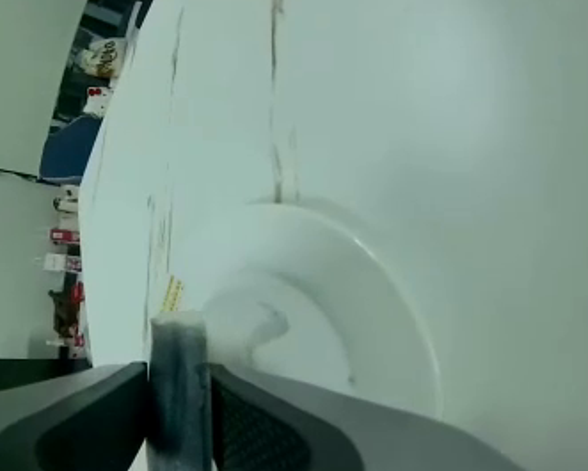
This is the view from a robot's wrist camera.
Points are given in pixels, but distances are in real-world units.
The distance from the spot at (246, 109) to the spot at (64, 20) is two hundred fifty-one centimetres.
The distance from the spot at (155, 173) to the spot at (420, 208) is twenty centimetres.
The distance from the spot at (84, 151) to the spot at (283, 112) is one hundred twenty-four centimetres.
Looking through the camera, the spot at (402, 166) is about ten centimetres away.
The spot at (64, 20) has a depth from the camera of one hundred twenty-one centimetres.
